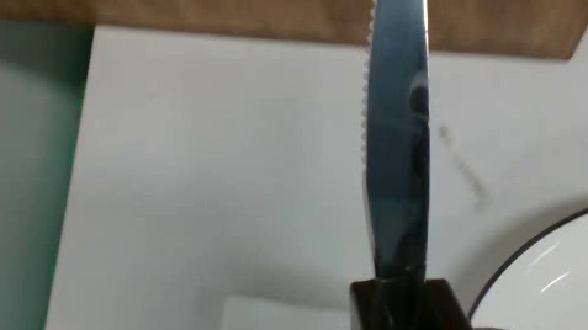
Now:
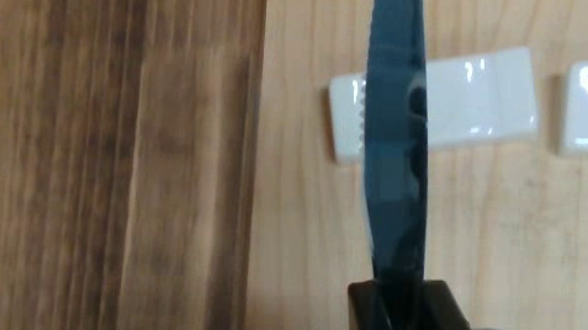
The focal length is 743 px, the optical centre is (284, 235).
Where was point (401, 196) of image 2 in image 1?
moved
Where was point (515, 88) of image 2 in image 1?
out of view
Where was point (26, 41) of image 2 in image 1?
out of view
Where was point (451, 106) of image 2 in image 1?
out of view
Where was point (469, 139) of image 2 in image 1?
out of view
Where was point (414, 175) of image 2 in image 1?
moved
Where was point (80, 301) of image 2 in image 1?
out of view
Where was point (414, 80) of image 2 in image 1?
moved
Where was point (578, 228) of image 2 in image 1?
out of view
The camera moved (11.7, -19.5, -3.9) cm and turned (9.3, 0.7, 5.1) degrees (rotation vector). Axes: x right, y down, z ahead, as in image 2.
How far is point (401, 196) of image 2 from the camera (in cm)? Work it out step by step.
Same point in image 1: it moved, so can't triangulate
Depth ≈ 17.6 cm
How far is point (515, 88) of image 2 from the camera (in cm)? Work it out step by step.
Same point in image 1: out of view, so can't triangulate
Depth ≈ 38.8 cm
